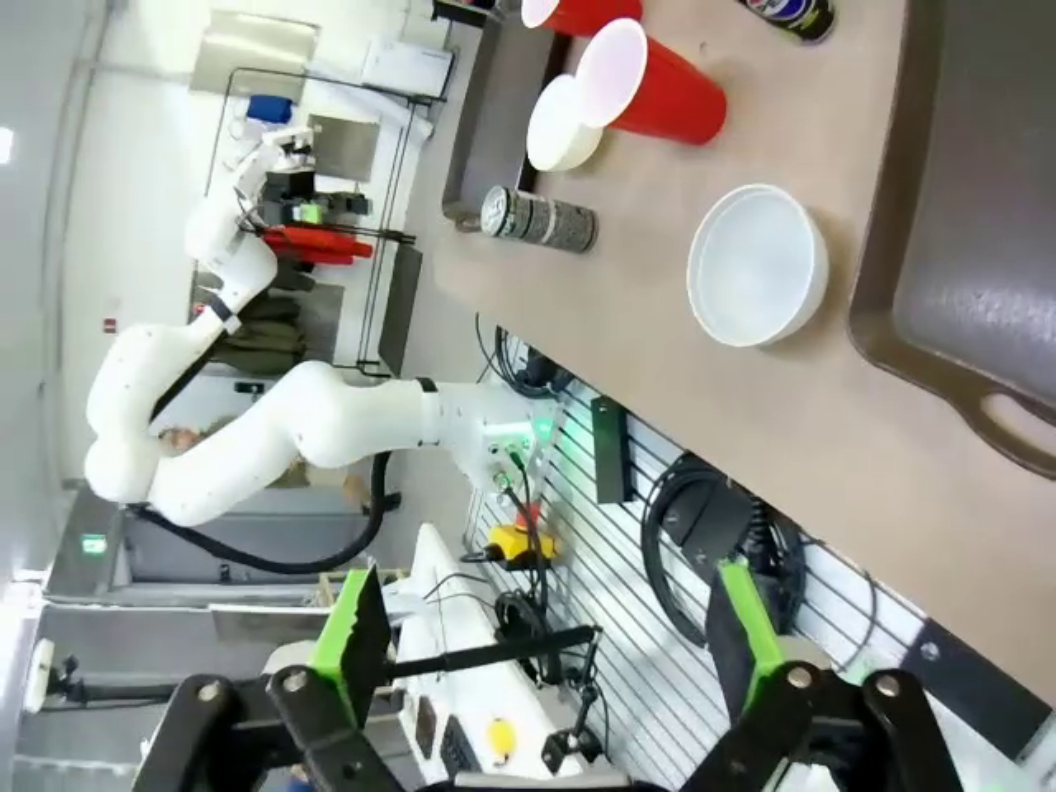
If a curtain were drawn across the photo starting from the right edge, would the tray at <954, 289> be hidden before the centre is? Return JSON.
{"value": "yes"}

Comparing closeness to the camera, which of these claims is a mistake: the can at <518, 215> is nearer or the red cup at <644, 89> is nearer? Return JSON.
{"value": "the can is nearer"}

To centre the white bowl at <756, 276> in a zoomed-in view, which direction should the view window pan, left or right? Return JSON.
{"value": "right"}

